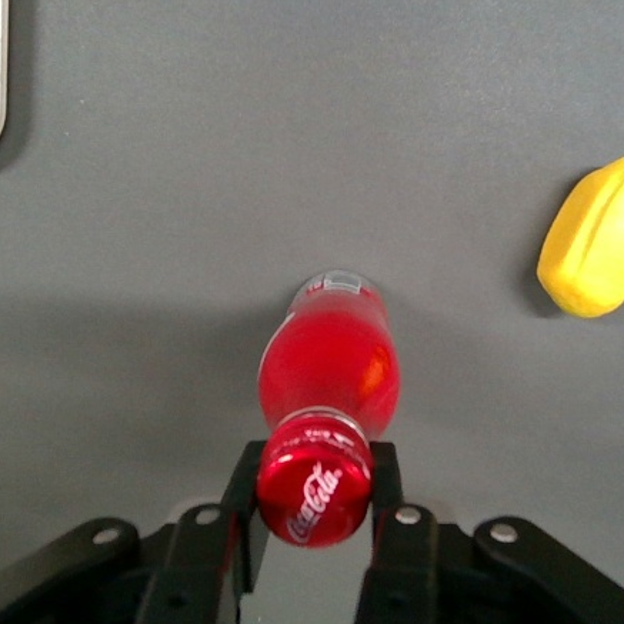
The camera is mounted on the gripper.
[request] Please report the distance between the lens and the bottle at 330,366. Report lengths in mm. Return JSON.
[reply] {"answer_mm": 176}
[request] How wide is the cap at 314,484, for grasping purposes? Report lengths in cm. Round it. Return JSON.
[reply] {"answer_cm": 3}
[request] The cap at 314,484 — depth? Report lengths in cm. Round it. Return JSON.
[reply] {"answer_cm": 13}
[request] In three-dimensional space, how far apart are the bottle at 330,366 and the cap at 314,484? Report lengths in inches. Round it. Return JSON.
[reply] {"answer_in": 2}
